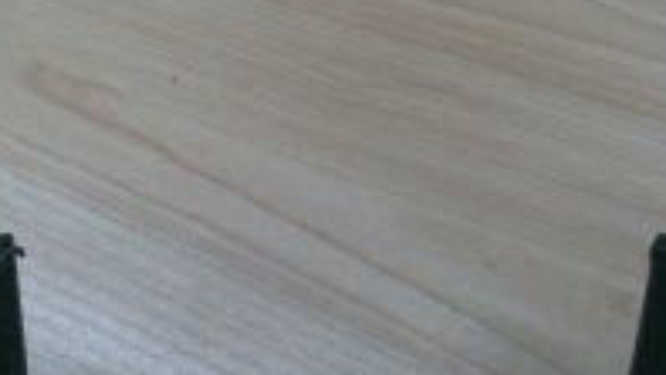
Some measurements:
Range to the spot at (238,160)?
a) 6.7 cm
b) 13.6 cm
b
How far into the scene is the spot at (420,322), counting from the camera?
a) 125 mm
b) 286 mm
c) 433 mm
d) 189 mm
a
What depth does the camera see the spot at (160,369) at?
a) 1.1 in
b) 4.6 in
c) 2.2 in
b
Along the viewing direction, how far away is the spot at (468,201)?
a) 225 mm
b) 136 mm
b
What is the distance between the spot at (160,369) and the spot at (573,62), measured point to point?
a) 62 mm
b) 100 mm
b
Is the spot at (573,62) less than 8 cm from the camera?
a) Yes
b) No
b
